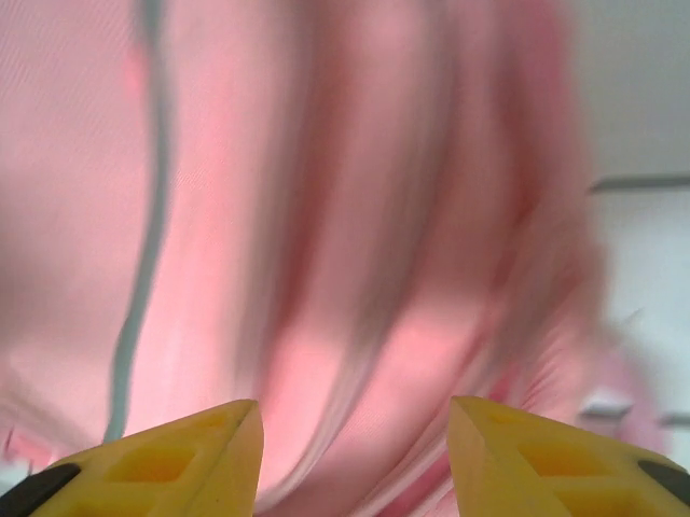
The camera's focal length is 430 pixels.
**I want to know how far the surface at (x=679, y=326) is from the camera. Answer in centimeters. Reply in plain English.**
The surface at (x=679, y=326) sits about 17.5 cm away.

**How far away does the surface at (x=121, y=461) sit from the point where this was shot? Answer in centimeters. Reply in plain English.**
Around 6.6 cm.

**does the surface at (x=628, y=315) exceed 9.4 cm in distance from the camera**
yes

**Could you estimate how far the surface at (x=637, y=113) is from the camera? Answer in centimeters. Reply in plain English.**
About 18.3 cm.

**For this image, determine the depth of the surface at (x=676, y=267). Answer in centimeters. Reply in plain English.**
About 17.6 cm from the camera.

**Please tell me the depth of the surface at (x=674, y=25) as seen from the camera. Answer in centimeters. Reply in plain English.**
Roughly 17.9 cm from the viewpoint.

**For the log: distance between the surface at (x=637, y=113) and the surface at (x=676, y=267)? Answer in centimeters. Reply in plain English.**
Best guess: 6.8 cm.

**Is the surface at (x=609, y=59) out past 14 cm from the camera?**
yes

